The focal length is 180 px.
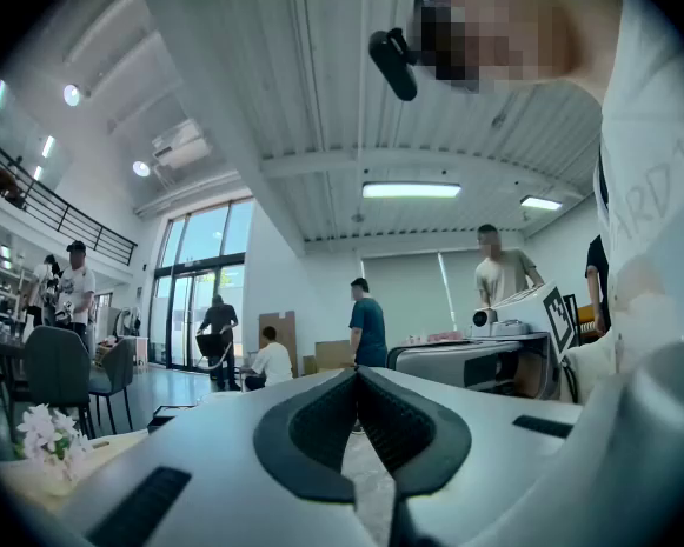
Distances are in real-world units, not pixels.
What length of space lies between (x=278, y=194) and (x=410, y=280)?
9.308ft

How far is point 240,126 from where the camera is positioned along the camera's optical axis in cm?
119.2

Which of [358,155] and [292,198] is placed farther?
[292,198]

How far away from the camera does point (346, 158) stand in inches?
66.45

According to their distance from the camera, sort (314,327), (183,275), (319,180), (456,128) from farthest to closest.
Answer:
(183,275) > (314,327) > (319,180) > (456,128)

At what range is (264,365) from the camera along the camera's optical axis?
194.8 cm

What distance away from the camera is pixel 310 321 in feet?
10.470

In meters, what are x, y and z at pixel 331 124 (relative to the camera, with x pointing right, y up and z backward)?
(-0.113, 1.448, -1.434)

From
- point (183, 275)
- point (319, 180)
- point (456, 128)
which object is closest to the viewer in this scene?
point (456, 128)

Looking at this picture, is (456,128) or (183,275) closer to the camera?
(456,128)

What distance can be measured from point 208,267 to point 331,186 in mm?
3485

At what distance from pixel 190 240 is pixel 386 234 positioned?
5176 mm

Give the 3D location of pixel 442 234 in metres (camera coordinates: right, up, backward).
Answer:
(2.238, 0.887, -3.620)

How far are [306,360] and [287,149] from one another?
3.133 m

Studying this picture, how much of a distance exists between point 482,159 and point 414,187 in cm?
110.3

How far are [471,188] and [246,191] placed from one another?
4.977 metres

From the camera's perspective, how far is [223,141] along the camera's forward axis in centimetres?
116.0

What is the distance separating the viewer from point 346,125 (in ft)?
4.780

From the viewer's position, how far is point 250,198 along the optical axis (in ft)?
14.056

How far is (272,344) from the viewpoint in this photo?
6.878 ft

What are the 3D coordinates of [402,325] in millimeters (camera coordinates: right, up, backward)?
(1158, -1003, -3242)

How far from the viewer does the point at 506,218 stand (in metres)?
2.931

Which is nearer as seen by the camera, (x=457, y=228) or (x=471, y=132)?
(x=471, y=132)
